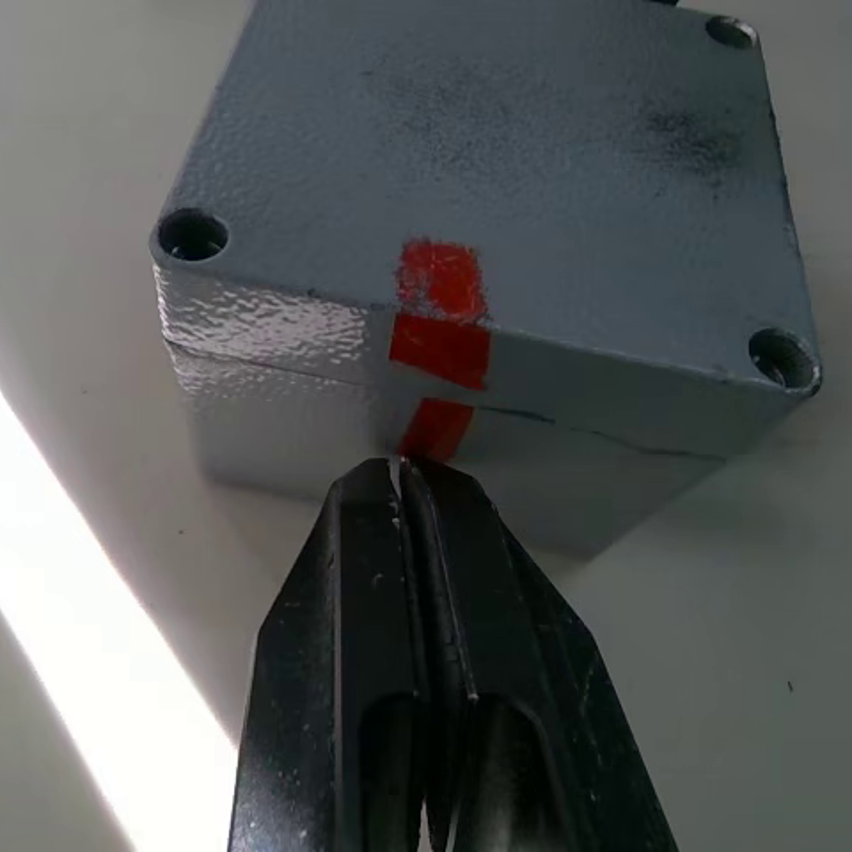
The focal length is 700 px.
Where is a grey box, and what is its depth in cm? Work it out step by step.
Pixel: (574, 142)
Opposite edges: (157, 277), (803, 277)
Apparent size = 803 − 157 = 646 px
True size ≈ 7.1 cm
Depth = focal length × true size / apparent size = 700 × 7.1 / 646 = 7.7 cm
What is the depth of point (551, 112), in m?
0.088
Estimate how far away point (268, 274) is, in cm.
7.0
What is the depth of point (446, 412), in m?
0.084
